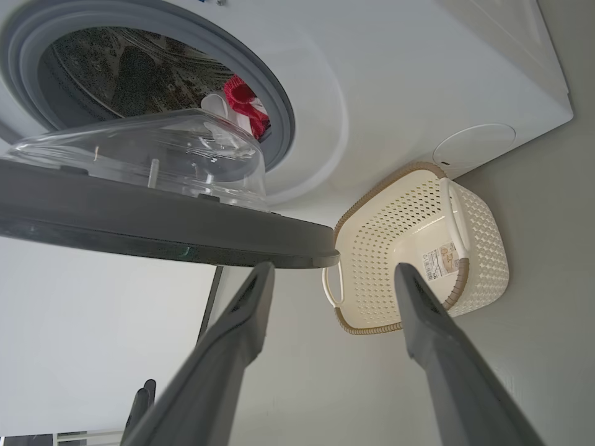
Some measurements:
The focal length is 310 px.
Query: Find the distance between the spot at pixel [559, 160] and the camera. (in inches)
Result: 14.5
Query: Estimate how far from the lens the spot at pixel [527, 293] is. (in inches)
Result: 15.0
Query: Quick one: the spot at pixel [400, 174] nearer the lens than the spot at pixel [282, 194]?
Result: Yes
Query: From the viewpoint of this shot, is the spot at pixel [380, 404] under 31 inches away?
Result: Yes
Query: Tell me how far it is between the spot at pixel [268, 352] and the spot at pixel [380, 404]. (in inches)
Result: 23.8
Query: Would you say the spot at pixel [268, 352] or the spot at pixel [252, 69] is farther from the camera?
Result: spot at pixel [268, 352]
